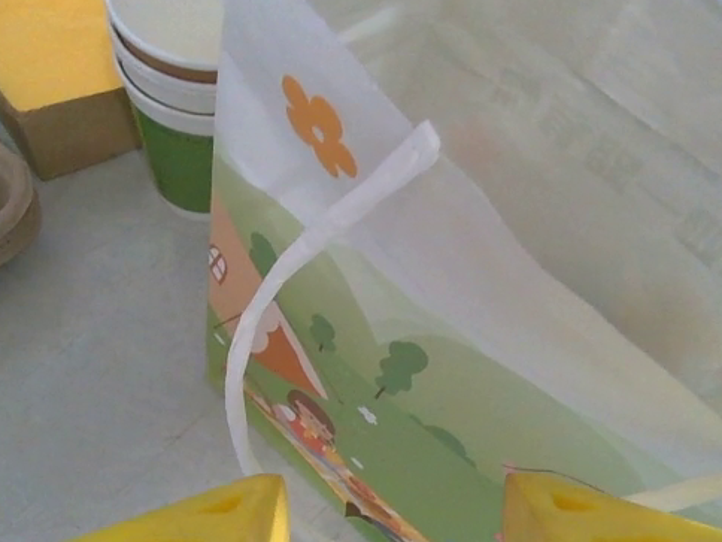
> Identify whichever of the surface at [345, 24] and the surface at [412, 202] lies farther from the camera. Answer in a sentence.
The surface at [345, 24] is further away.
> Checking: how far is the surface at [710, 444] from my camera right now? Answer in a sentence.
That's 101 mm.
> If I'm looking through this camera, how far away is the surface at [93, 371]? Tell me briefly.
Looks like 327 mm.
> What's the distance to the surface at [539, 136] from the camera position? Answer in a sentence.
It's roughly 240 mm from the lens.
> Estimate how far the surface at [316, 102] lies from the surface at [345, 24] in the physical scene. Tell me briefly.
Estimated: 82 mm.
> What's the camera's distance to the surface at [314, 241]? Answer in a sentence.
The camera is 113 mm from the surface at [314, 241].
> the depth at the surface at [316, 102]? Answer in a sentence.
I'd say 123 mm.
